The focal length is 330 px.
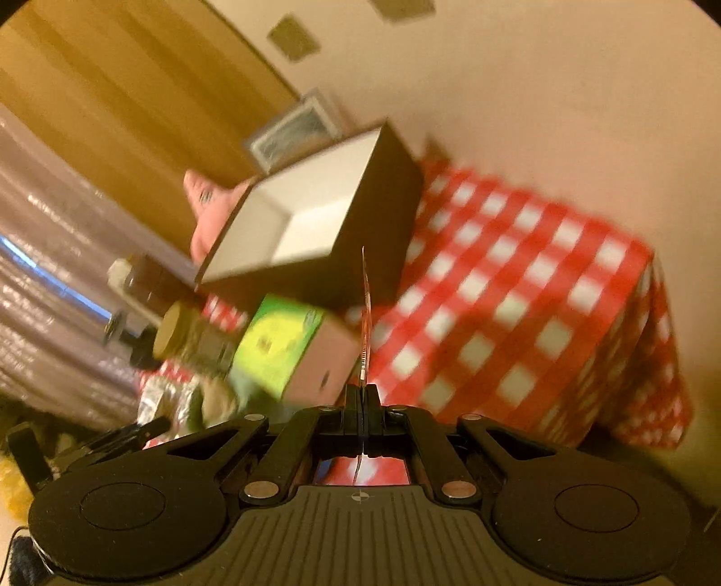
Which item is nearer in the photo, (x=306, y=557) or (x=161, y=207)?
(x=306, y=557)

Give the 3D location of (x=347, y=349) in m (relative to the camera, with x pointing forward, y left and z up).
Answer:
(0.367, 0.013, -0.040)

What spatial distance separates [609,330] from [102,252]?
6.212 ft

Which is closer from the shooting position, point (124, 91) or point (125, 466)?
point (125, 466)

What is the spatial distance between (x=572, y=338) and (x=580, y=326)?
0.013 meters

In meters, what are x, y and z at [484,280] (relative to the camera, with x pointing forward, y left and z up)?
(0.337, -0.132, 0.033)

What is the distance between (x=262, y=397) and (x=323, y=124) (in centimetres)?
52.9

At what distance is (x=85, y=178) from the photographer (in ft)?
1.847

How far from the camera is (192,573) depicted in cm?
3.3

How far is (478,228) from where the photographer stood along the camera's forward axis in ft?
1.233

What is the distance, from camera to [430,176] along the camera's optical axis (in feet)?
1.575

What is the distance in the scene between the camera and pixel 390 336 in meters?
0.378

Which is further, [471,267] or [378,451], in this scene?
[471,267]

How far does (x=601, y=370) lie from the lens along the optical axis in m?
0.251

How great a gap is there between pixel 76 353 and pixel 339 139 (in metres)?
1.992

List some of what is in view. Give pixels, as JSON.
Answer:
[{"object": "red flat packet", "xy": [365, 312]}]

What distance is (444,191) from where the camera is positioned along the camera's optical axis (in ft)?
1.455

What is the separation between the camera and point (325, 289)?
395 mm
